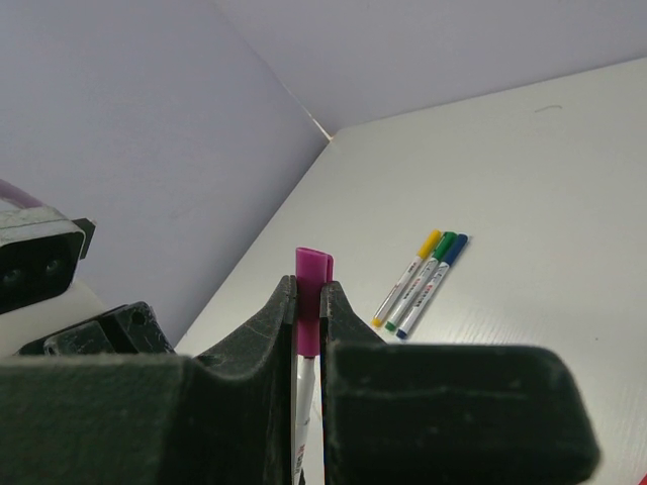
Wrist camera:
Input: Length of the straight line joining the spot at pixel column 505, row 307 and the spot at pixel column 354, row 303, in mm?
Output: It's about 193 mm.
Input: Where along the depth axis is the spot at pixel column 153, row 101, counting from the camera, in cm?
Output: Its depth is about 73.6 cm.
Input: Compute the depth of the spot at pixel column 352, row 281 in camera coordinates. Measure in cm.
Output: 54.4 cm from the camera.
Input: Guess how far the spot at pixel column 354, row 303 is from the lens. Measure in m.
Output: 0.511 m from the camera.
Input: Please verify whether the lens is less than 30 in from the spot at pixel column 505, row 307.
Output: Yes.
